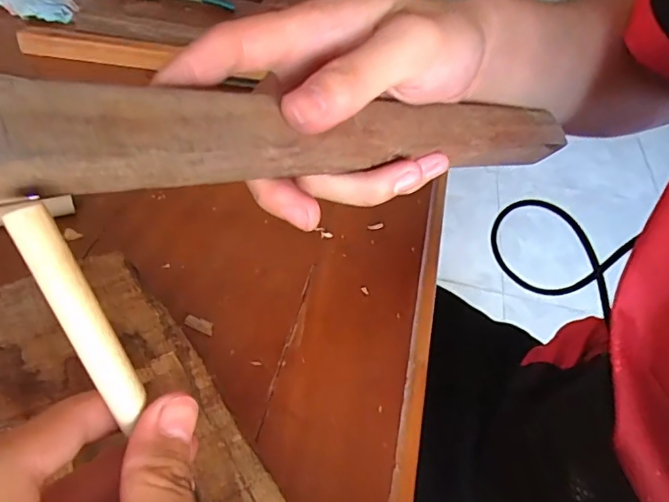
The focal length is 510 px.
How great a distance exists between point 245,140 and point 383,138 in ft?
0.226

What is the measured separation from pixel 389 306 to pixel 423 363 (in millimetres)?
40

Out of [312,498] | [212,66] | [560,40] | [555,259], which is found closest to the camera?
[212,66]

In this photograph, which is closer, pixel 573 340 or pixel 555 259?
pixel 573 340

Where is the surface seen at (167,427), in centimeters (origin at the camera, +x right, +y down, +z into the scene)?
(-4.9, 5.1, 14.2)

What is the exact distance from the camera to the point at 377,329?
0.294m

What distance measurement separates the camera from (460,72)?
22.1cm

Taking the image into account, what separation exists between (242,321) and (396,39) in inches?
6.42

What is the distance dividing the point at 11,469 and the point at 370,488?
159mm

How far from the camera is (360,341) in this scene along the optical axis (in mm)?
286

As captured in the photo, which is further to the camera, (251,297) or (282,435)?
(251,297)

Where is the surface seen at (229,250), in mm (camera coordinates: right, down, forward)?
(-65, 0, 313)

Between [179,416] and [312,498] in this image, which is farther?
[312,498]

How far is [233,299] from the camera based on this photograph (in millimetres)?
294

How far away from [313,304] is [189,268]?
0.257 ft

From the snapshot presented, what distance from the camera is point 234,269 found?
308 millimetres

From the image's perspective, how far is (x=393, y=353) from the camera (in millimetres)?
285

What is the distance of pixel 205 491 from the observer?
0.180m

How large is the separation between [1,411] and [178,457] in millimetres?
100

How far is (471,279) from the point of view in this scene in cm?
136.5

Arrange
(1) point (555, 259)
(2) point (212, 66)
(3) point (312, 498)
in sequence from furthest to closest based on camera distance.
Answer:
(1) point (555, 259) > (3) point (312, 498) > (2) point (212, 66)

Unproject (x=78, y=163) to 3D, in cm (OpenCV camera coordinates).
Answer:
(-7.3, -2.5, 14.2)

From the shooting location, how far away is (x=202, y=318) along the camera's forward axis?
0.916 ft
